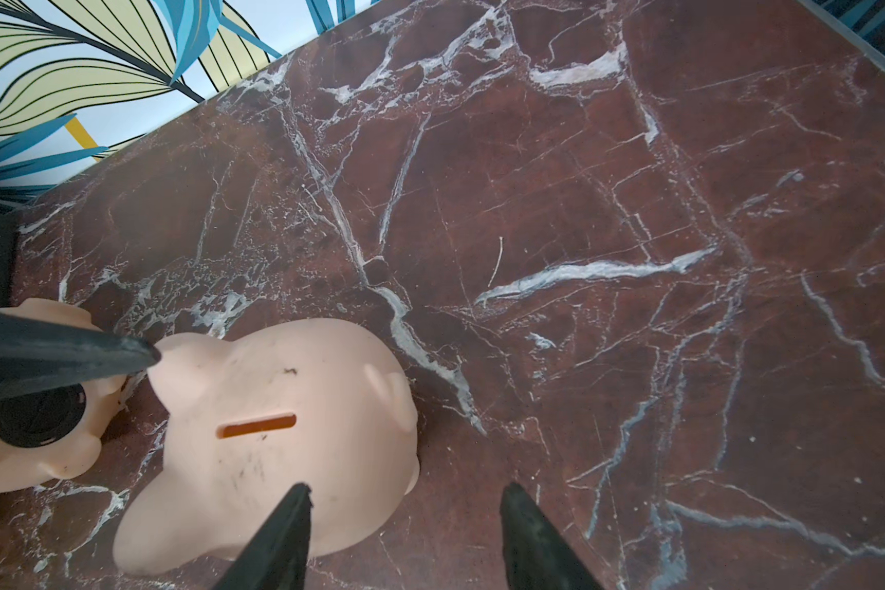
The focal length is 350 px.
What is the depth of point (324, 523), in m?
0.125
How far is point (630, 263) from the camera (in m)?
0.202
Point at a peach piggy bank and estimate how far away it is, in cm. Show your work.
Location: (289, 405)
Opposite edges: (164, 454), (416, 426)
Apparent span = √((416 − 164)² + (454 − 426)²) = 254 px
Real span ≈ 9.9 cm
Distance from the camera = focal length × real span / apparent span = 350 × 9.9 / 254 = 13.6 cm
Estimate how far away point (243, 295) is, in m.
0.283
